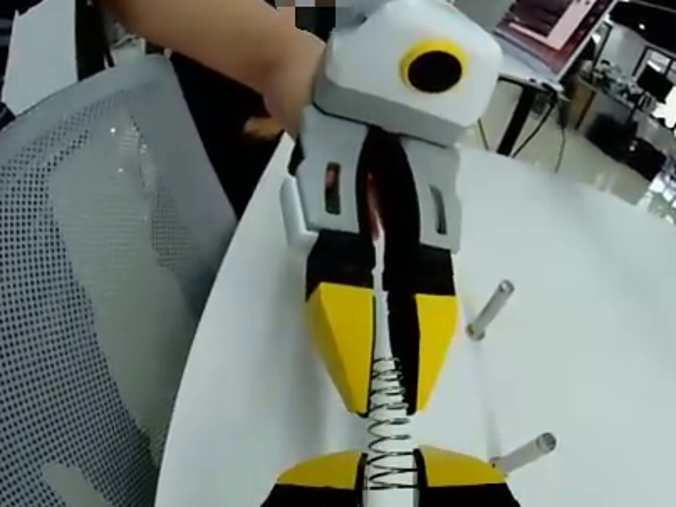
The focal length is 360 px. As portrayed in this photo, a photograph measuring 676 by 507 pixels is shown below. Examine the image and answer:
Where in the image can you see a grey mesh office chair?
(14,403)

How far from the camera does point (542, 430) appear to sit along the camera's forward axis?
203 millimetres

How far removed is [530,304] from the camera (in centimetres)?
29.8

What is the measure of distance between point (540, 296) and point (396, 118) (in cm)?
25.5

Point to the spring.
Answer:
(386,413)

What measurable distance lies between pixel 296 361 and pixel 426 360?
123 millimetres

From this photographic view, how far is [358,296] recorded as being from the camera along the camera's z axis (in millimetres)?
129

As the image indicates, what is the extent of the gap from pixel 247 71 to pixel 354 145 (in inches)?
4.33

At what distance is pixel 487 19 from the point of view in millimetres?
3862

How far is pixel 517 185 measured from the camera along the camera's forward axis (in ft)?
1.58

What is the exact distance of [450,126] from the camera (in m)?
0.15

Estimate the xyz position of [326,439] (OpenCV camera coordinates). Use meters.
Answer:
(-0.009, 0.109, 0.190)

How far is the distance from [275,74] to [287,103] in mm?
27

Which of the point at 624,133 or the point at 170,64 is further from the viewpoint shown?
the point at 624,133

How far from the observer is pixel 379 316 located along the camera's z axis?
0.27 meters

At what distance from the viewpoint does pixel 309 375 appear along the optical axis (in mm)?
222

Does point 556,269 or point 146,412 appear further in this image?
point 556,269

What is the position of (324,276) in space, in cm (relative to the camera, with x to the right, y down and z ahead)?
(-0.5, 0.8, 12.9)

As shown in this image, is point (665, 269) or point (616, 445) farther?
point (665, 269)
